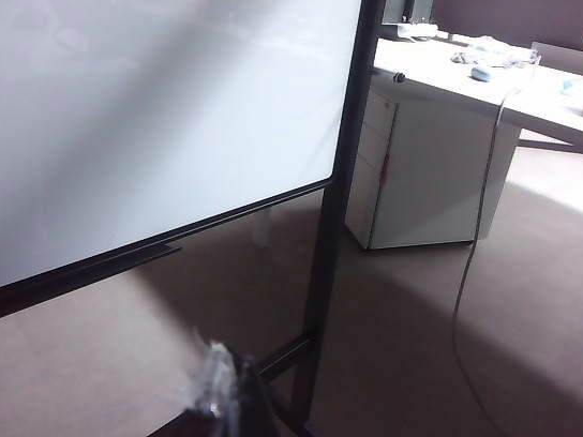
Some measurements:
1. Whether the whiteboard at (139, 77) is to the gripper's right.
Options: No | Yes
No
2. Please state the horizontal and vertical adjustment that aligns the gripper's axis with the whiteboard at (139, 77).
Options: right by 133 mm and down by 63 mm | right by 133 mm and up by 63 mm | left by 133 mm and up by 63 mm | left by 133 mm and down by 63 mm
left by 133 mm and down by 63 mm
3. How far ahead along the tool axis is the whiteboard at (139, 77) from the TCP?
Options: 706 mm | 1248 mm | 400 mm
400 mm
